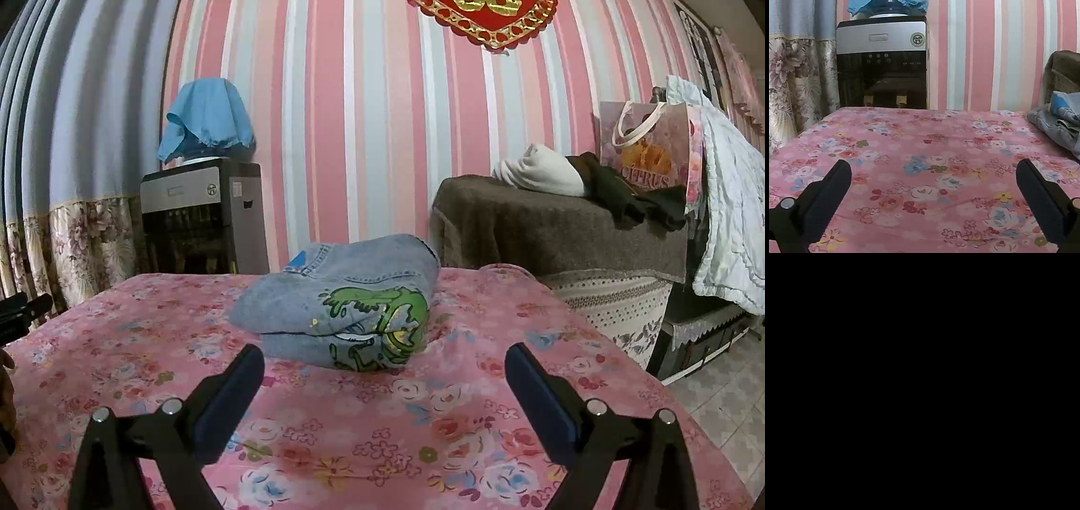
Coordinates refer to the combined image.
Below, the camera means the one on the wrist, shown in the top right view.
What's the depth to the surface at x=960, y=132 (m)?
0.429

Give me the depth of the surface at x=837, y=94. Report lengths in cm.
97.0

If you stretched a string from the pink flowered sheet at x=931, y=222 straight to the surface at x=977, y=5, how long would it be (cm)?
96.4

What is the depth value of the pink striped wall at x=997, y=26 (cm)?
85.9

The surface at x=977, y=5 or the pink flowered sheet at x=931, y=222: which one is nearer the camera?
pink flowered sheet at x=931, y=222

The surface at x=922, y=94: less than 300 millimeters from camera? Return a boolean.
False

